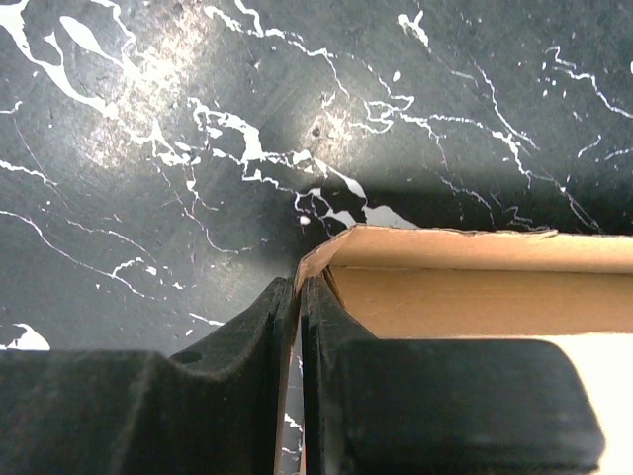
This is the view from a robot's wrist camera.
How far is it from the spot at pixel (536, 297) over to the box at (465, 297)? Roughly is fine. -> ~3 centimeters
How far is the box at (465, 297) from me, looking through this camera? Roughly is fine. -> ~15 centimeters
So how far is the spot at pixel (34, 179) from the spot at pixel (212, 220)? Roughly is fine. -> ~7 centimeters
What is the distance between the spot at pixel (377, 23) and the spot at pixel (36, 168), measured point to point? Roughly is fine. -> ~15 centimeters
